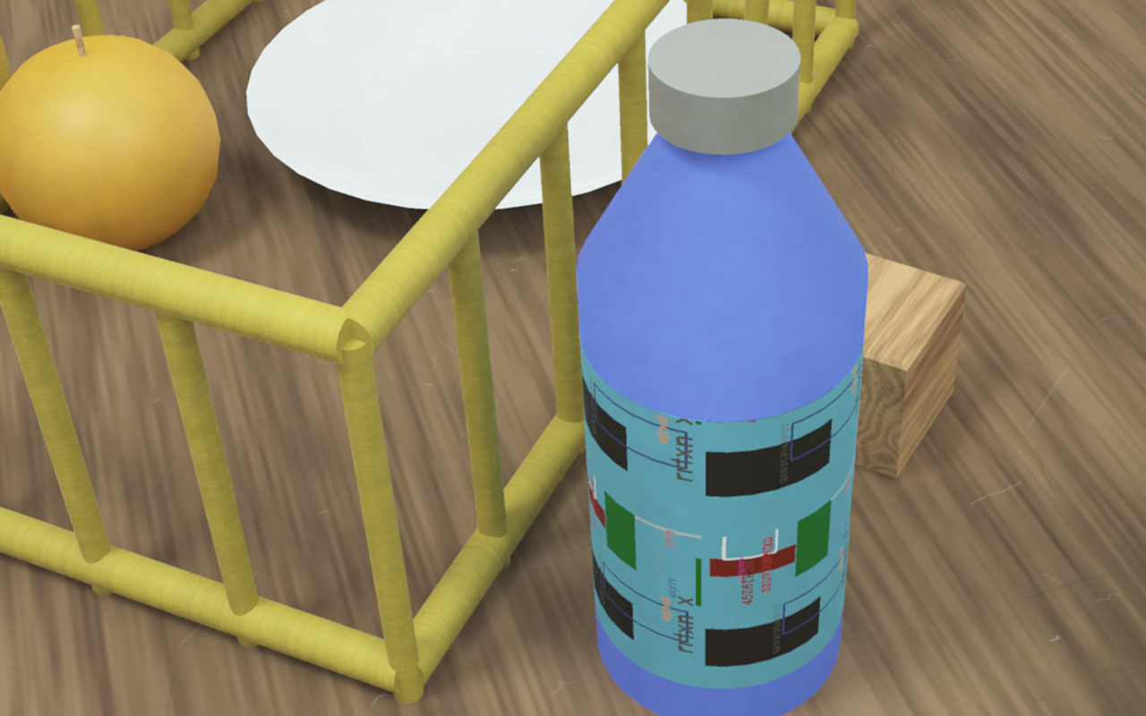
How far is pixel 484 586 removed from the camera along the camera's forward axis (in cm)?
46.4

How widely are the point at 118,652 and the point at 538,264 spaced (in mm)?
193

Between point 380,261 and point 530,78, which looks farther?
point 530,78

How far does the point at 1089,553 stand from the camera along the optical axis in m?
0.475

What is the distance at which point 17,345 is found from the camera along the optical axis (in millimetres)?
424

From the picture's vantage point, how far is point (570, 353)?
0.488 metres

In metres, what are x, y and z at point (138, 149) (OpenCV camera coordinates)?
(-0.136, -0.065, 0.556)

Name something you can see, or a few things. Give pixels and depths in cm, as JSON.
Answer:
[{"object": "plate", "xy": [429, 92], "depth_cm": 66.0}]

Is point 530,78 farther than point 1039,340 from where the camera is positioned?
Yes

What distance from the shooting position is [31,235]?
39.9 centimetres

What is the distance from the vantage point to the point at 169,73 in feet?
1.874

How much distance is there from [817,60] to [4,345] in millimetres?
300

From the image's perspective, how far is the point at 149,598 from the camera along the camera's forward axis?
0.466 meters

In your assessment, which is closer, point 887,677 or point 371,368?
point 371,368

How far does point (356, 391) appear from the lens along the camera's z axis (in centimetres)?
37.9

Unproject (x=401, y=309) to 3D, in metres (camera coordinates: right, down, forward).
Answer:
(-0.037, -0.010, 0.380)

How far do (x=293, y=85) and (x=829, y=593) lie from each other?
12.38 inches

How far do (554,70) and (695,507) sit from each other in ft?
0.402
